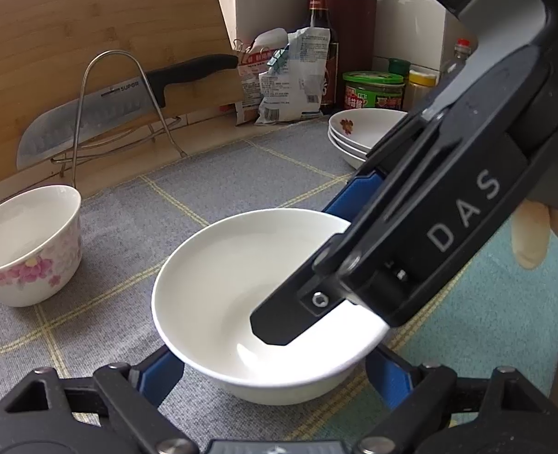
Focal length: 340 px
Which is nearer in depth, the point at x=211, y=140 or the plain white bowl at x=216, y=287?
The plain white bowl is in front.
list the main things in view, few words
bowls, knife, wire rack, bottles, can, packets, gripper
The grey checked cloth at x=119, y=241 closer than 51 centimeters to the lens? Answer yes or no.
Yes
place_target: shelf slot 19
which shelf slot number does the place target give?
The place target is shelf slot 19.
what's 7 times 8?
It's 56
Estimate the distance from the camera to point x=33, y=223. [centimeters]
24.1 centimeters.
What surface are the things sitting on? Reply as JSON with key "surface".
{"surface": "table covered with a grey checked cloth"}
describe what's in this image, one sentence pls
A black gripper with blue pads is around a white bowl on a cloth-covered table, with other bowls, a knife and some bottles and packets behind it.
